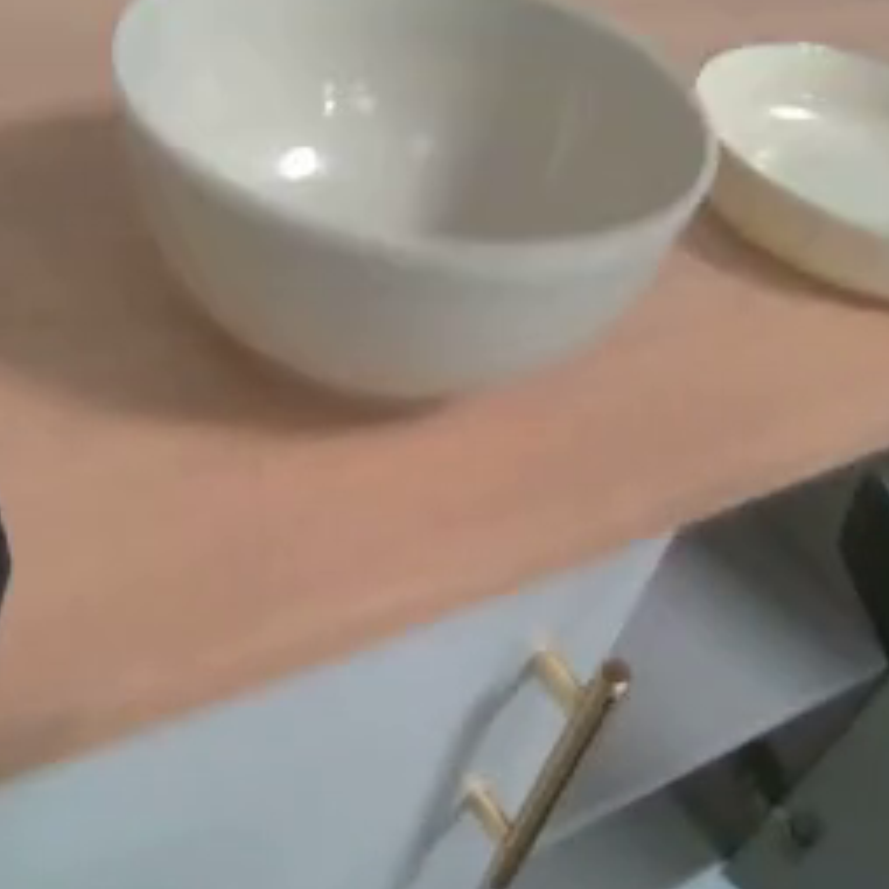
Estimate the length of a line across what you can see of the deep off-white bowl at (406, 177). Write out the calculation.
Actual span ≈ 12.5 cm
Opposite edges: (117, 69), (651, 269)
Apparent span = sqrt((651 - 117)^2 + (269 - 69)^2) = 570 px
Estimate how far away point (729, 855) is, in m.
0.953
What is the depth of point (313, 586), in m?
0.236
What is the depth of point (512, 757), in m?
0.428
